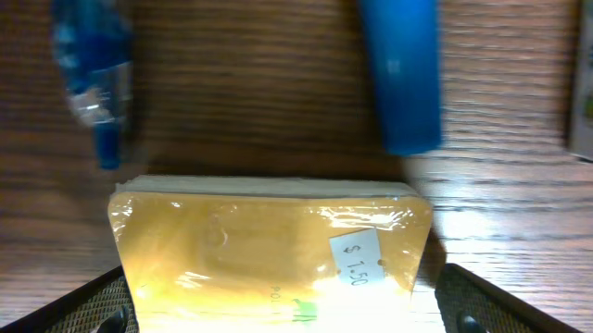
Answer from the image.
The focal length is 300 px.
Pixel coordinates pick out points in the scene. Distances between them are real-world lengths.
- Give an estimate of the distance between pixel x=154, y=127 and pixel x=361, y=29.
- roughly 60 millimetres
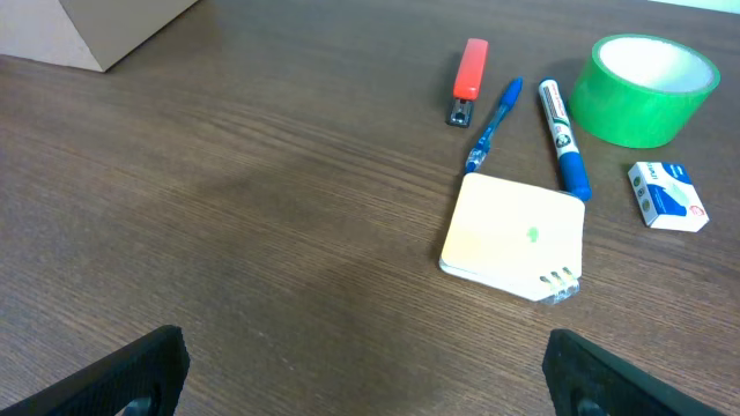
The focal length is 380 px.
- Give an estimate of the distance between pixel x=178, y=364 and pixel x=182, y=216.
- roughly 191 millimetres
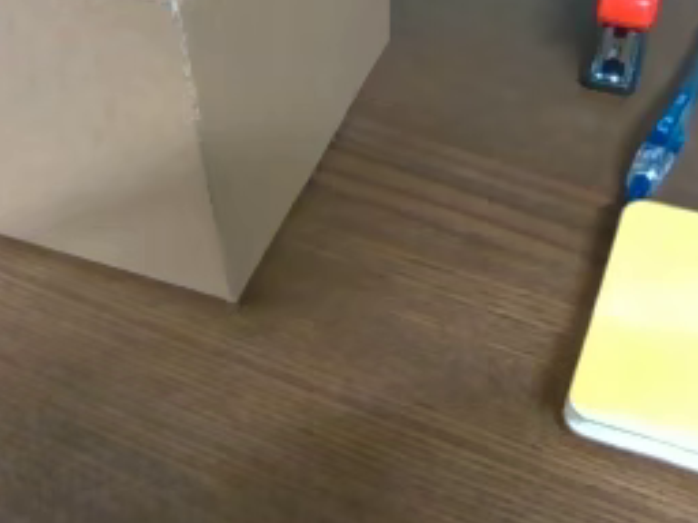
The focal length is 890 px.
- Give an estimate of the distance between pixel x=347, y=374 and pixel x=437, y=260.
- roughly 49 millimetres
